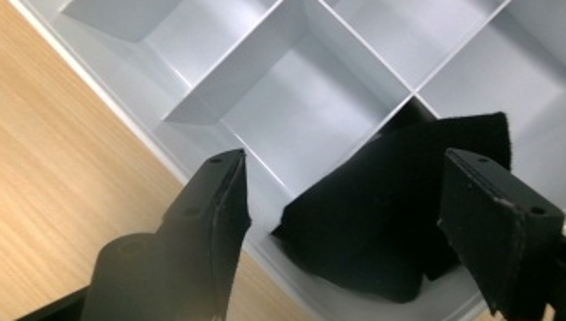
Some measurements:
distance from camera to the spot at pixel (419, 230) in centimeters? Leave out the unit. 14
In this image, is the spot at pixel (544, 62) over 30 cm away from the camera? no
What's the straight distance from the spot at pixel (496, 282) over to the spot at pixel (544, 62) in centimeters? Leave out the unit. 16
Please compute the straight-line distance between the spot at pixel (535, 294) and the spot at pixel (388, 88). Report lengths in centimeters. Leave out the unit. 11
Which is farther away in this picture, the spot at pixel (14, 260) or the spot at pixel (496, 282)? spot at pixel (14, 260)
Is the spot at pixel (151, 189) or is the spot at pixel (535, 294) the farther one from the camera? spot at pixel (151, 189)
